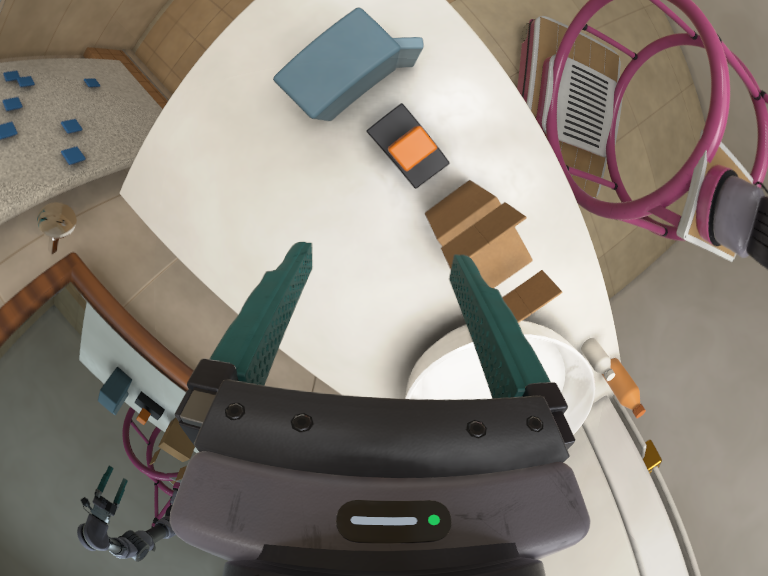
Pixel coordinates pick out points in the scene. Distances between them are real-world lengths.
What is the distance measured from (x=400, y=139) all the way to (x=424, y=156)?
0.039 metres

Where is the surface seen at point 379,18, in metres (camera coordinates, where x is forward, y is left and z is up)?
(0.321, 0.007, 0.421)

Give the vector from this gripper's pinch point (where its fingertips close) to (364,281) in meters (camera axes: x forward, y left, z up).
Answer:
(0.395, 0.037, -0.003)

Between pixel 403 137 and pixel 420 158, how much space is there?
3.6cm

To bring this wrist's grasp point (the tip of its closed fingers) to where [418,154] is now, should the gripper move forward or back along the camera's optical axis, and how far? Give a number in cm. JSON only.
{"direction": "forward", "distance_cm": 18.8}

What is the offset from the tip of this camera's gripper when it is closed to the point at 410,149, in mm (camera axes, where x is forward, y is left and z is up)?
(184, -35, 165)

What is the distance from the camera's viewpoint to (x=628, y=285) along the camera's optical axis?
1584mm

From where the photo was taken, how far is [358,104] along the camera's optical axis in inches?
15.69

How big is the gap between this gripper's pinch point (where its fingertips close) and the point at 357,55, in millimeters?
269

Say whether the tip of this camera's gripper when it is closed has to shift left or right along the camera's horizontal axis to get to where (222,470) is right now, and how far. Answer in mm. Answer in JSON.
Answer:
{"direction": "left", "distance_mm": 29}

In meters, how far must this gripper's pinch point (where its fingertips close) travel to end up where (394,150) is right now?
0.247

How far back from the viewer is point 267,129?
0.412 m

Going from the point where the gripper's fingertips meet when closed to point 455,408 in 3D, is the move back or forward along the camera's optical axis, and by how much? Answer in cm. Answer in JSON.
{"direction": "back", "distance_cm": 10.7}

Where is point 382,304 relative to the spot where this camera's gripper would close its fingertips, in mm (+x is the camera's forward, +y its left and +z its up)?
(423, 2, -49)

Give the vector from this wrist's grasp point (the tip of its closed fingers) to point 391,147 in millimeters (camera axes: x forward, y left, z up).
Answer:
(184, -11, 168)

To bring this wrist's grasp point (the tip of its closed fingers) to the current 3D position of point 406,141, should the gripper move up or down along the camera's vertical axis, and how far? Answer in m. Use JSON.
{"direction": "up", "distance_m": 0.174}

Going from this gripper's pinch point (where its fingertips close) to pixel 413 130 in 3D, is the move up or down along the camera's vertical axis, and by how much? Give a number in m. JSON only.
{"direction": "up", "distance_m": 0.188}

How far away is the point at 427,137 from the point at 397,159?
1.96 inches

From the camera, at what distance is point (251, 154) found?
0.432 meters

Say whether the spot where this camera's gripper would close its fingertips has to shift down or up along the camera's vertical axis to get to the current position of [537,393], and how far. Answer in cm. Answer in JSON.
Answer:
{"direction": "down", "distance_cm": 4.7}
